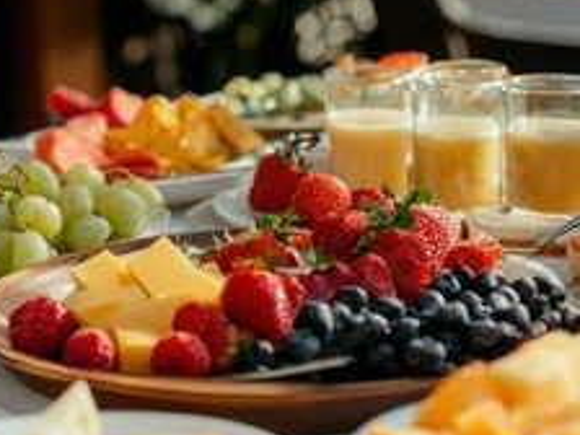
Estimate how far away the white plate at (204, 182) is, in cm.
202.3
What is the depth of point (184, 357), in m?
1.330
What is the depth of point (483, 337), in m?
1.329
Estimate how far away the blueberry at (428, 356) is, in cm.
129.6
